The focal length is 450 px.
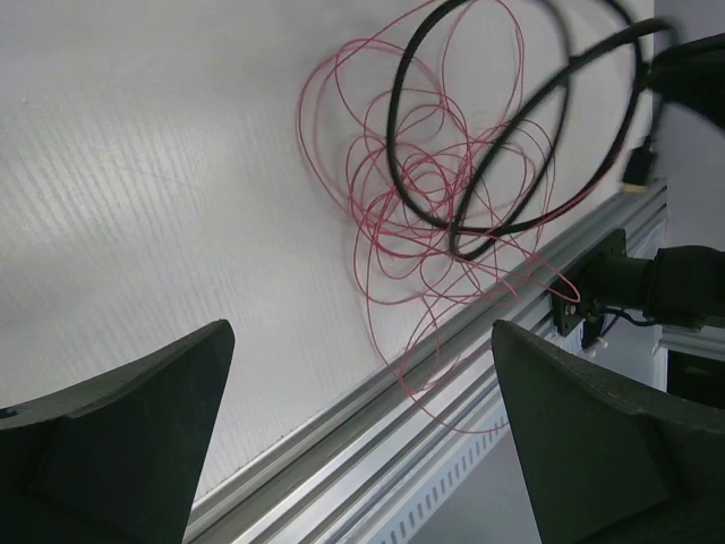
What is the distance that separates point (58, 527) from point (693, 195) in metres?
0.883

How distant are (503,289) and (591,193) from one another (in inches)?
8.51

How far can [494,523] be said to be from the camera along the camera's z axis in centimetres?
48.2

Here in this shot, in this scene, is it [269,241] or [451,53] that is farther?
[451,53]

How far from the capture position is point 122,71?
19.6cm

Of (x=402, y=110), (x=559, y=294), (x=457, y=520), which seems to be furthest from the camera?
(x=559, y=294)

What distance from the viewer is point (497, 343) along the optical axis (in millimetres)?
145

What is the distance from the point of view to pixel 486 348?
1.403 ft

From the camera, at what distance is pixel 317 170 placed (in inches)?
10.68

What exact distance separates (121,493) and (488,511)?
0.475 metres

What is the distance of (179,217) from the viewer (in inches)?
8.69

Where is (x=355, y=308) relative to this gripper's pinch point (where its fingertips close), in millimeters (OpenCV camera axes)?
(-5, 3, 158)

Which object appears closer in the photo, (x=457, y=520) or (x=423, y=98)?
(x=423, y=98)

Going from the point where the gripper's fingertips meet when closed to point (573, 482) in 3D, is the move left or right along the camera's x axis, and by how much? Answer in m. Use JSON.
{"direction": "right", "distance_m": 0.045}

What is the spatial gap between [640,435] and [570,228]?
1.640ft

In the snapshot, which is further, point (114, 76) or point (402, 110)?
point (402, 110)

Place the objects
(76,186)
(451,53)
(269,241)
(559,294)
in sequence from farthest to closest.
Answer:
(559,294), (451,53), (269,241), (76,186)

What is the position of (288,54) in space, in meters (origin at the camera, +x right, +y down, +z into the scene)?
(-0.043, -0.126, 0.248)

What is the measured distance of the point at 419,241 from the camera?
0.343 metres

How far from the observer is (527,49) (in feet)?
1.335

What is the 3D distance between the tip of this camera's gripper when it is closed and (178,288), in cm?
12.1

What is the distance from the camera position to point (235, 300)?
24.7cm

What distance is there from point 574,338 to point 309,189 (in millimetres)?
435

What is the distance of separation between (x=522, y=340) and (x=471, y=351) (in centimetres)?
29.7

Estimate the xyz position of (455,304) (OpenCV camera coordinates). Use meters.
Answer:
(0.079, 0.022, 0.386)

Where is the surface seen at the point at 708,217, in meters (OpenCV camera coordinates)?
(0.555, -0.100, 0.710)

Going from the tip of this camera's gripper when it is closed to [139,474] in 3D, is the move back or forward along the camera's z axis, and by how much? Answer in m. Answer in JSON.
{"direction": "back", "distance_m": 0.059}
